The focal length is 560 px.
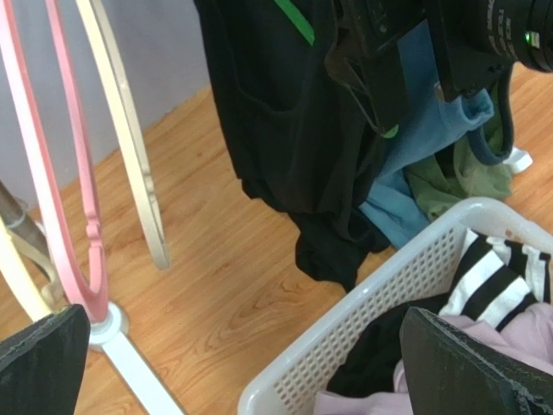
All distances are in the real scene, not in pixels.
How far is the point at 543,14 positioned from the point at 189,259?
1.769ft

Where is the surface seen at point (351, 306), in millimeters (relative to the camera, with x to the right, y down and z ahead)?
(72, 96, 539)

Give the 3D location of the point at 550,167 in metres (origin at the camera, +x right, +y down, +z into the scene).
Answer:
(0.343, -0.049, 0.722)

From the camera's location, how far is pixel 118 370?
62.6 cm

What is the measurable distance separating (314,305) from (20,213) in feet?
1.137

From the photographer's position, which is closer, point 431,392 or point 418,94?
point 431,392

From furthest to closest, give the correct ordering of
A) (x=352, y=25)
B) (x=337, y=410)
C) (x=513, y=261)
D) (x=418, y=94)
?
(x=513, y=261) → (x=337, y=410) → (x=418, y=94) → (x=352, y=25)

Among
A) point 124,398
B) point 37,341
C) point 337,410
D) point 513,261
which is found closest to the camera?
point 37,341

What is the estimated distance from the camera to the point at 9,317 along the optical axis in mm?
686

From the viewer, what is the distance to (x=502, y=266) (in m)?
0.573

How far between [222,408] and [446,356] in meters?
0.531

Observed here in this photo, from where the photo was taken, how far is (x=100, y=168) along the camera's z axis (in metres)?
0.797

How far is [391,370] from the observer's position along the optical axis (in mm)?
549

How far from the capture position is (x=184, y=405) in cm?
60.7

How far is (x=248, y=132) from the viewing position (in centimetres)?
60.0

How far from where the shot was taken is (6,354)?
10.0cm

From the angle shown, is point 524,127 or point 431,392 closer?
point 431,392

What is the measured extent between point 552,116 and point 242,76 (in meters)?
0.450

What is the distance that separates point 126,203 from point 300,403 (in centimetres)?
36.7

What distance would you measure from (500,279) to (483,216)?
0.067 metres

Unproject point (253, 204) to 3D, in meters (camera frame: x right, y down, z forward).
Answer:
(-0.031, -0.003, 0.738)

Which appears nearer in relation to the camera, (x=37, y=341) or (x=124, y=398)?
(x=37, y=341)

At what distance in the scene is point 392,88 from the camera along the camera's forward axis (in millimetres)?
301
